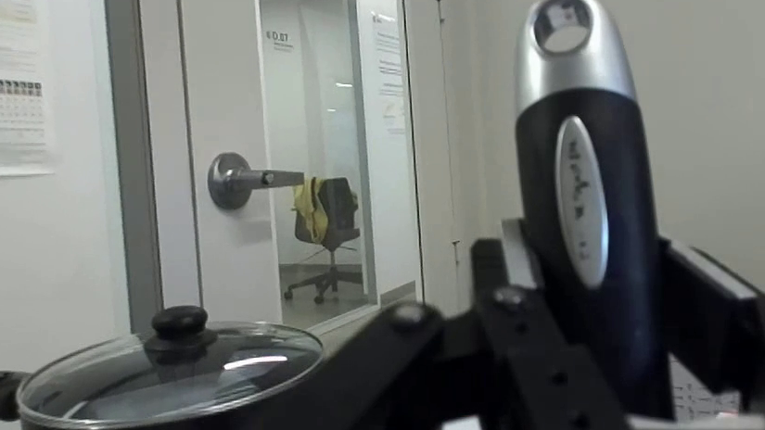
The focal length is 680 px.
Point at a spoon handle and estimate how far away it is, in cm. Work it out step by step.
Position in the image: (586, 197)
Edge pixels: (524, 217), (653, 201)
Size in pixels = sqrt((653 - 524)^2 + (217 - 201)^2) = 130 px
True size: about 2.8 cm
Depth = focal length * true size / size in pixels = 680 * 2.8 / 130 = 14.6 cm
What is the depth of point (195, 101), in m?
1.085
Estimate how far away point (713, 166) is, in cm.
174.2
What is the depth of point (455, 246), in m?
1.966
